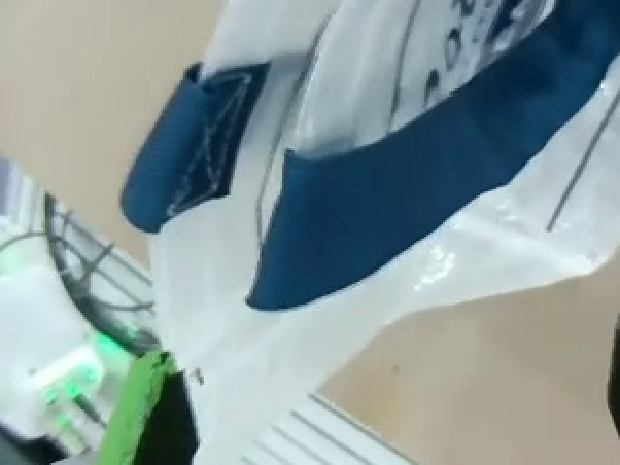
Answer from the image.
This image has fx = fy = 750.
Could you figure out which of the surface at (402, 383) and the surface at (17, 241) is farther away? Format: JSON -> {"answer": "surface at (17, 241)"}
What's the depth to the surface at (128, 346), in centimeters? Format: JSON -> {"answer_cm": 78.3}
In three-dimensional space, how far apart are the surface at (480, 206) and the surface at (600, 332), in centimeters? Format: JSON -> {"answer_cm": 9.6}
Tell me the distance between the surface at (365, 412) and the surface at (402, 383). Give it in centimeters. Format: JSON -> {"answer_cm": 3.7}
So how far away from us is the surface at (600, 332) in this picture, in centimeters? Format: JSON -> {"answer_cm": 38.0}
